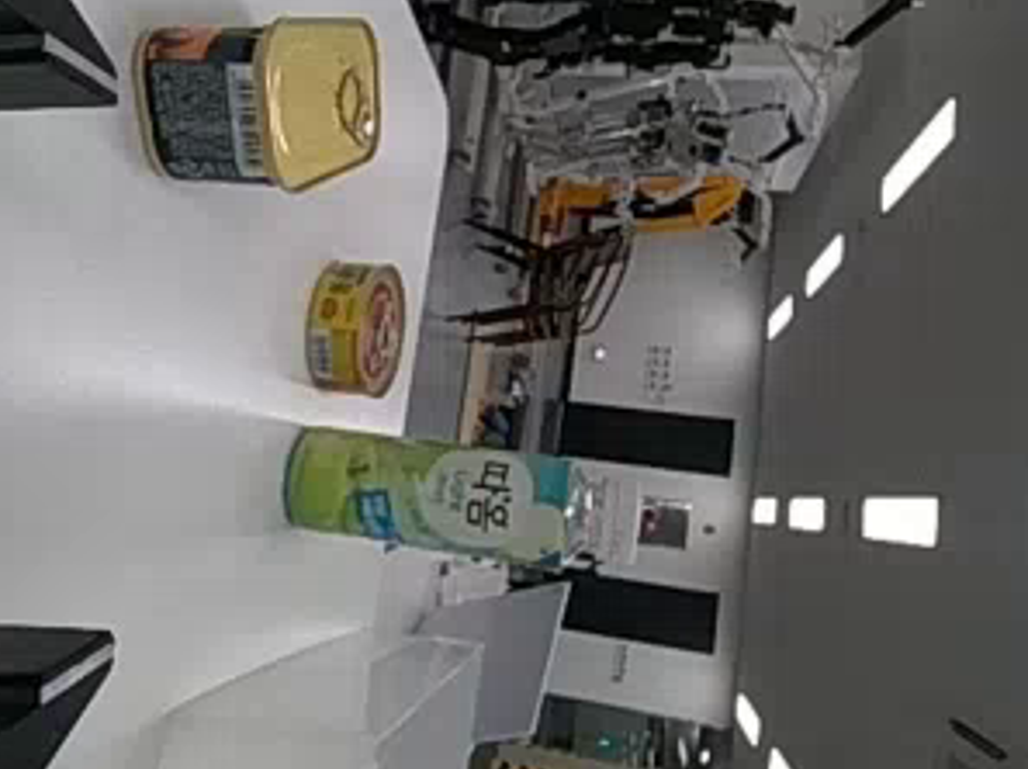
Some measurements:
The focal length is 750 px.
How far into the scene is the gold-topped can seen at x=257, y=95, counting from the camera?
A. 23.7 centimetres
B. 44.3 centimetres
A
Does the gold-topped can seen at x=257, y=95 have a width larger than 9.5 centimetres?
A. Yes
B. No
B
